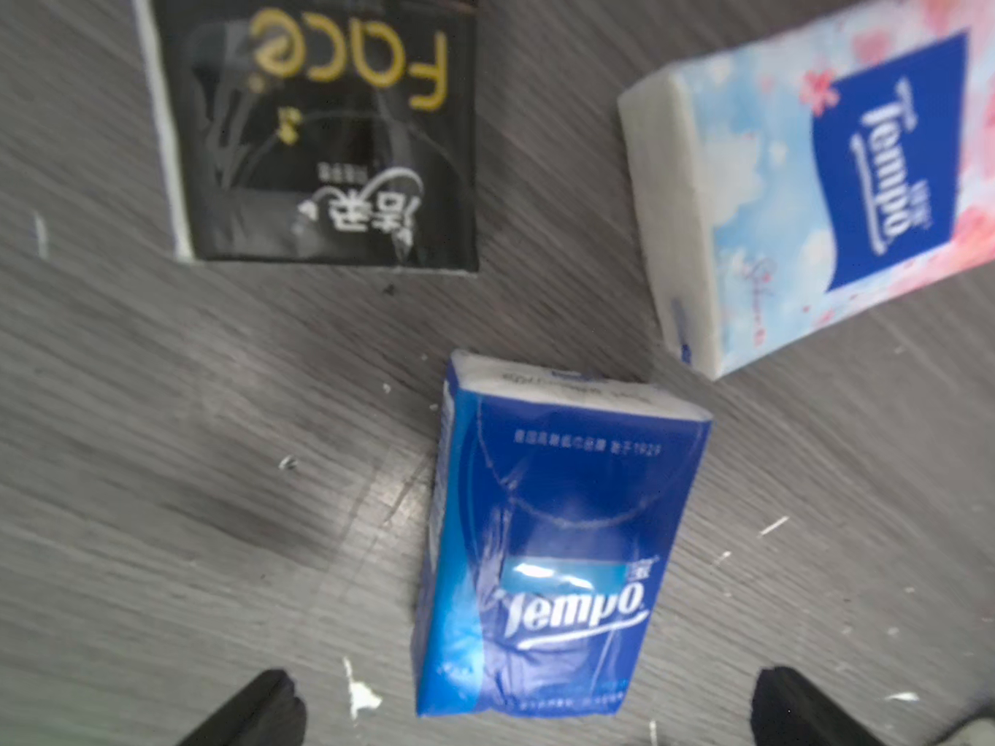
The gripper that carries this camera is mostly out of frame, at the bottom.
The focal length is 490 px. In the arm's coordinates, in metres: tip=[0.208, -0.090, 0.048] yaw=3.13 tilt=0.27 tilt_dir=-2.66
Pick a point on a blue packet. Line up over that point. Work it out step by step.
Blue packet: at (555, 546)
Spot straight below the gripper: (513, 689)
Offset right in the picture ~ 0.009 m
Offset up in the picture ~ 0.028 m
Picture right, in the arm's axes = (cos(yaw), sin(yaw)) = (cos(3.13), sin(3.13)) = (-1.000, 0.012)
Picture up, in the arm's axes = (-sin(yaw), cos(yaw)) = (-0.012, -1.000)
Move = offset right * picture right + offset up * picture up = 0.009 * (-1.000, 0.012) + 0.028 * (-0.012, -1.000) = (-0.009, -0.028) m
New position = tip + move = (0.208, -0.090) + (-0.009, -0.028) = (0.199, -0.118) m
Length of the move = sqrt((-0.009)**2 + (-0.028)**2) = 0.029 m
Lined up to begin with (within 0.02 m)? 0.029 >= 0.02, so no
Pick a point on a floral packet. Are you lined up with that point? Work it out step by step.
Floral packet: at (850, 190)
Spot straight below the gripper: (513, 689)
Offset right in the picture ~ 0.062 m
Offset up in the picture ~ 0.086 m
Picture right, in the arm's axes = (cos(yaw), sin(yaw)) = (cos(3.13), sin(3.13)) = (-1.000, 0.012)
Picture up, in the arm's axes = (-sin(yaw), cos(yaw)) = (-0.012, -1.000)
Move = offset right * picture right + offset up * picture up = 0.062 * (-1.000, 0.012) + 0.086 * (-0.012, -1.000) = (-0.063, -0.085) m
New position = tip + move = (0.208, -0.090) + (-0.063, -0.085) = (0.145, -0.175) m
Length of the move = sqrt((-0.063)**2 + (-0.085)**2) = 0.106 m
Lined up (within 0.02 m)? 0.106 >= 0.02, so no
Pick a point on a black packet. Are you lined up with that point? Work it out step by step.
Black packet: at (327, 128)
Spot straight below the gripper: (513, 689)
Offset right in the picture ~ -0.024 m
Offset up in the picture ~ 0.093 m
Picture right, in the arm's axes = (cos(yaw), sin(yaw)) = (cos(3.13), sin(3.13)) = (-1.000, 0.012)
Picture up, in the arm's axes = (-sin(yaw), cos(yaw)) = (-0.012, -1.000)
Move = offset right * picture right + offset up * picture up = -0.024 * (-1.000, 0.012) + 0.093 * (-0.012, -1.000) = (0.023, -0.093) m
New position = tip + move = (0.208, -0.090) + (0.023, -0.093) = (0.231, -0.183) m
Length of the move = sqrt(0.023**2 + (-0.093)**2) = 0.096 m
Lined up (within 0.02 m)? 0.096 >= 0.02, so no
